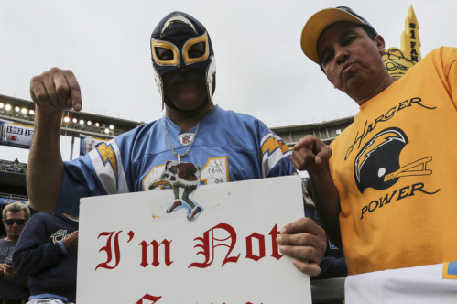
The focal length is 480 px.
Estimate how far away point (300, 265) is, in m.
0.878
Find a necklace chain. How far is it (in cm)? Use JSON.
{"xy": [171, 143], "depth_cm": 122.3}
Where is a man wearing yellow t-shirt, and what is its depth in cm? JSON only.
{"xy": [451, 164], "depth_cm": 103.1}
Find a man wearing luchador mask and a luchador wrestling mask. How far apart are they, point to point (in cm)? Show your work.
Man wearing luchador mask: at (162, 140), depth: about 124.0 cm
Luchador wrestling mask: at (181, 50), depth: about 126.3 cm
Difference in the image plane: about 24.1 cm
Depth difference = 126.3 - 124.0 = 2.3 cm
Straight-line distance = sqrt(difference in the image plane^2 + depth difference^2) = sqrt(24.1^2 + 2.3^2) = 24.2 cm
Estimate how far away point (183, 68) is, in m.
1.261
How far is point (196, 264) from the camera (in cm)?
93.3
